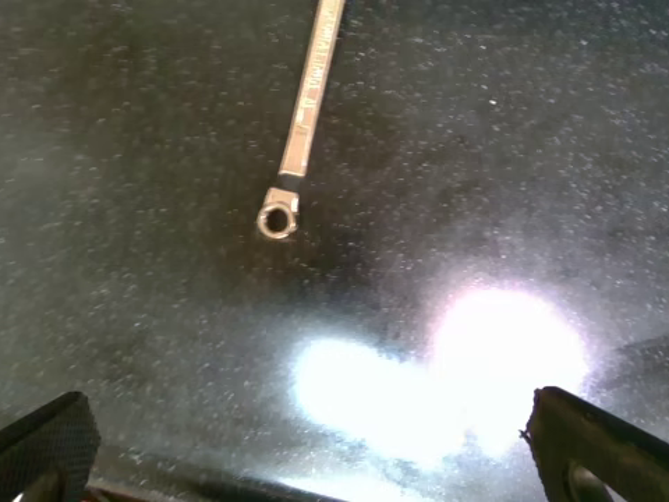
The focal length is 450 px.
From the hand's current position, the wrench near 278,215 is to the left.
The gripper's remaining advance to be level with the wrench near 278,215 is 0.150 m.
